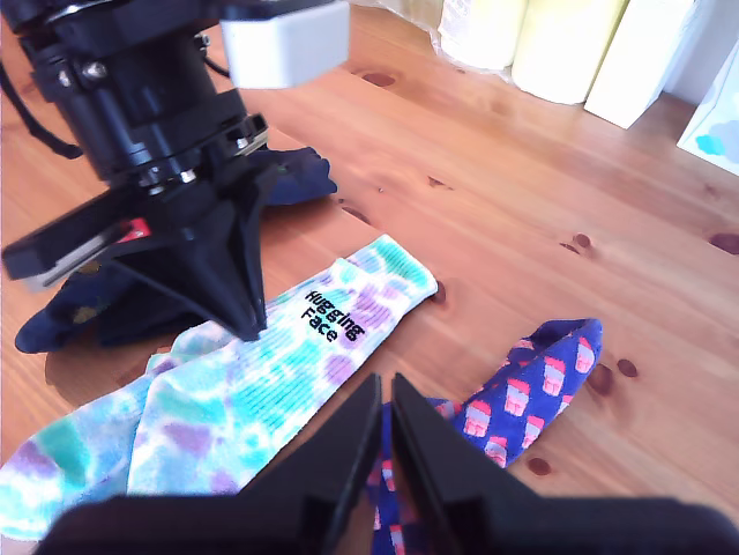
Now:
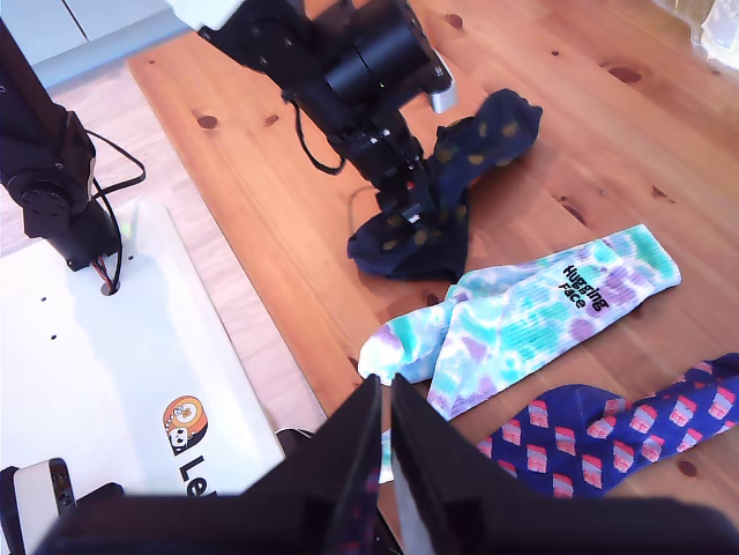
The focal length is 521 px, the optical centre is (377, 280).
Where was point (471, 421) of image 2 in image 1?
hidden
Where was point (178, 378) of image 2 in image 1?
out of view
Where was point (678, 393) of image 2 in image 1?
[506, 377]
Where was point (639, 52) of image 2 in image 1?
[388, 60]
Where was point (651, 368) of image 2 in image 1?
[472, 360]
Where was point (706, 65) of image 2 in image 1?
[451, 65]
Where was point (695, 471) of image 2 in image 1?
[548, 466]
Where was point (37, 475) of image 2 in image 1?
out of view
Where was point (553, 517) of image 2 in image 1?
on the gripper
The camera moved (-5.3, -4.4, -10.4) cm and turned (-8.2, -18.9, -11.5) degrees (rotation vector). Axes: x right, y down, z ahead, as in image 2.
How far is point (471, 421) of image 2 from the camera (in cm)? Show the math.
Same point in image 1: hidden, so can't triangulate
Depth ≈ 44.3 cm
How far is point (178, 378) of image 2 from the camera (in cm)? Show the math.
Same point in image 1: out of view, so can't triangulate
Depth ≈ 47.1 cm
